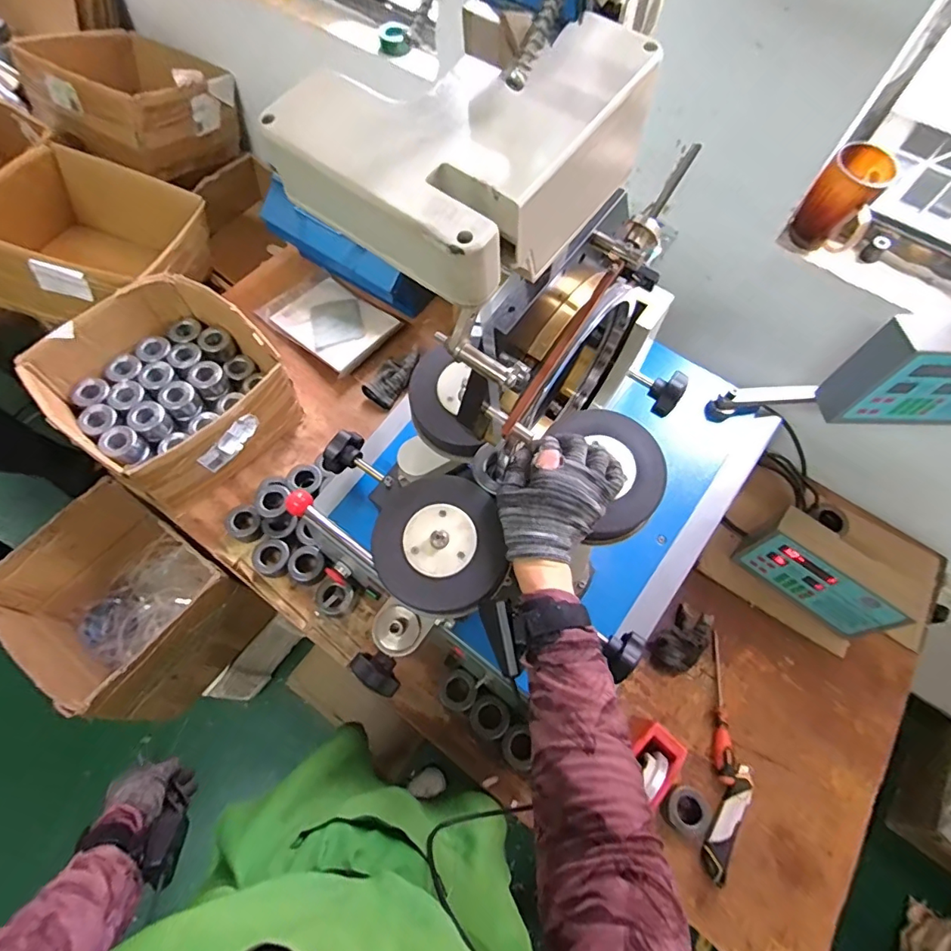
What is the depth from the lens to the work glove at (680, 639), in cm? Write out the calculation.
Edges: (704, 613), (659, 672)
Physical size across the view ~ 12.4 cm
Size in pixels = sqrt((704 - 659)**2 + (672 - 613)**2) = 74 px
Focal length ~ 500 px
Depth = focal length * physical size / size in pixels = 500 * 12.4 / 74 = 83.8 cm
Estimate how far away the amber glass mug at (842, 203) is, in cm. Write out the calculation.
Edges: (884, 150), (791, 242)
Physical size across the view ~ 18.3 cm
Size in pixels = sqrt((884 - 791)**2 + (242 - 150)**2) = 131 px
Depth = focal length * physical size / size in pixels = 500 * 18.3 / 131 = 69.8 cm
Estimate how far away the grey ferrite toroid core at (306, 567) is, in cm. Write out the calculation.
Edges: (306, 545), (306, 585)
Physical size across the view ~ 7.0 cm
Size in pixels = 585 - 545 = 40 px
Depth = focal length * physical size / size in pixels = 500 * 7.0 / 40 = 87.5 cm
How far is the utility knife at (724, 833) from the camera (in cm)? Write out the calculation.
Edges: (746, 765), (710, 879)
Physical size across the view ~ 17.6 cm
Size in pixels = sqrt((746 - 710)**2 + (879 - 765)**2) = 120 px
Depth = focal length * physical size / size in pixels = 500 * 17.6 / 120 = 73.3 cm
